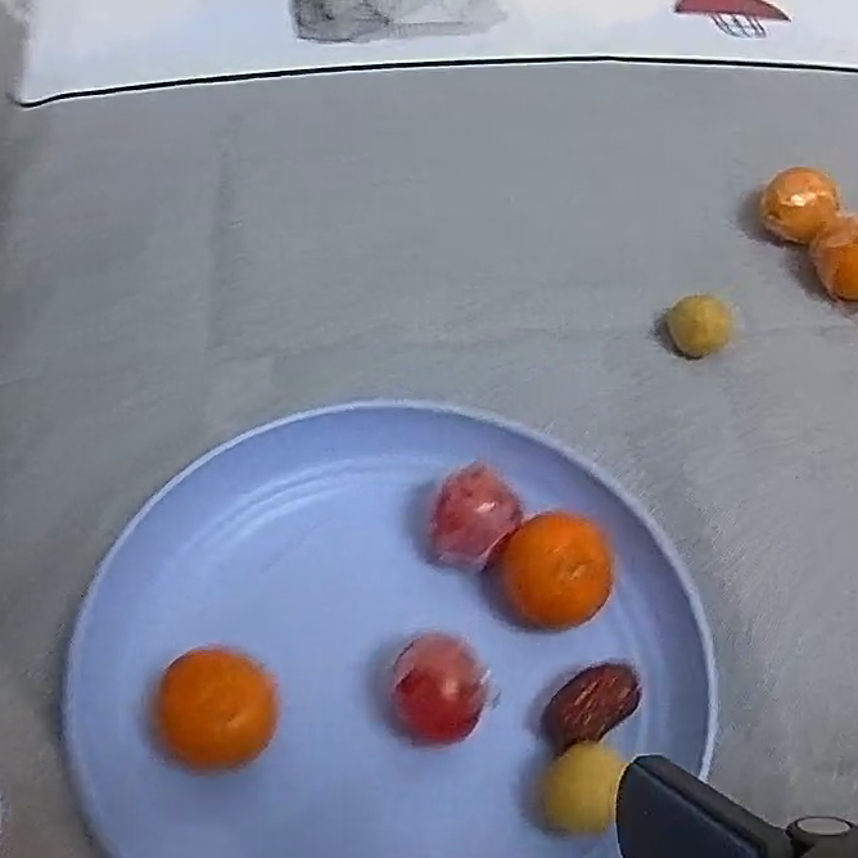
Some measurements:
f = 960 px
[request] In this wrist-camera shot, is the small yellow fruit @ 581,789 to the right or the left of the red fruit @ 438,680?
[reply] Right
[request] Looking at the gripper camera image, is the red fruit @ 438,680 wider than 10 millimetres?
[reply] Yes
